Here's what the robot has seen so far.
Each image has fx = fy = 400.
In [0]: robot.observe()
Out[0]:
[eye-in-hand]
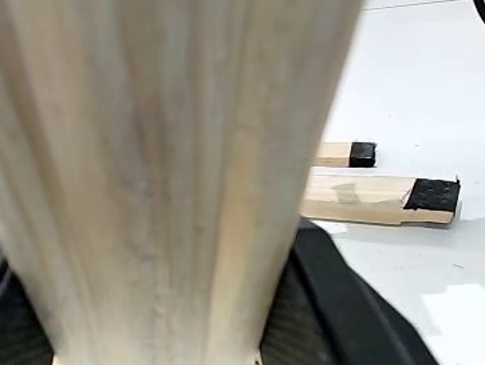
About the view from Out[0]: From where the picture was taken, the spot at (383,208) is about 301 mm away.
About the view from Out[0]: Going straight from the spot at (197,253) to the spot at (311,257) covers 19 mm.
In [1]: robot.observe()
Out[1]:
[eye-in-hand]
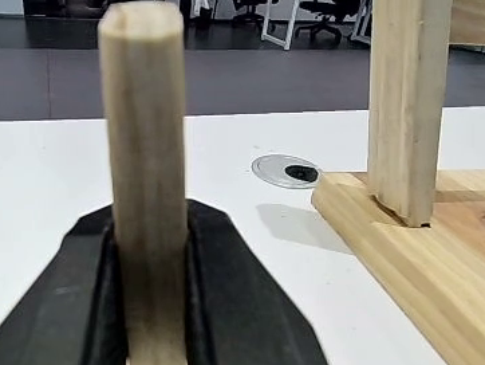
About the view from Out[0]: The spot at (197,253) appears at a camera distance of 60 mm.
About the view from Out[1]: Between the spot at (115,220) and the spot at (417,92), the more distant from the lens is the spot at (417,92).
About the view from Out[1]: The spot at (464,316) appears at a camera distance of 182 mm.
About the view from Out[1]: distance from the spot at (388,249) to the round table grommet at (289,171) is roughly 116 mm
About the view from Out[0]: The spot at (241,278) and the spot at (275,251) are 7 mm apart.
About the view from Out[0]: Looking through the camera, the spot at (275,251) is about 64 mm away.
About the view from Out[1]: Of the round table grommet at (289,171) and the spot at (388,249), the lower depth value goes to the spot at (388,249).
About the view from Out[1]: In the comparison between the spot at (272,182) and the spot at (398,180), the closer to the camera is the spot at (398,180).
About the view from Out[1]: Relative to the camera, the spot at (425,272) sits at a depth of 200 mm.
